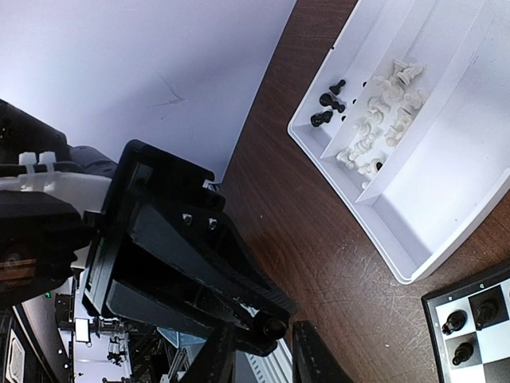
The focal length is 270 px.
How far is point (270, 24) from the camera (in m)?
0.511
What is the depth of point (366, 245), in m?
0.291
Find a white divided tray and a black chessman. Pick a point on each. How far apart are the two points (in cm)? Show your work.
White divided tray: pixel (440, 181), depth ≈ 22.0 cm
Black chessman: pixel (317, 119), depth ≈ 36.9 cm
Difference across the image ≈ 12.9 cm
Depth difference = 36.9 − 22.0 = 14.9 cm
Straight-line distance = √(difference across the image² + depth difference²) = √(12.9² + 14.9²) = 19.7 cm
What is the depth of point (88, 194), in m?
0.110
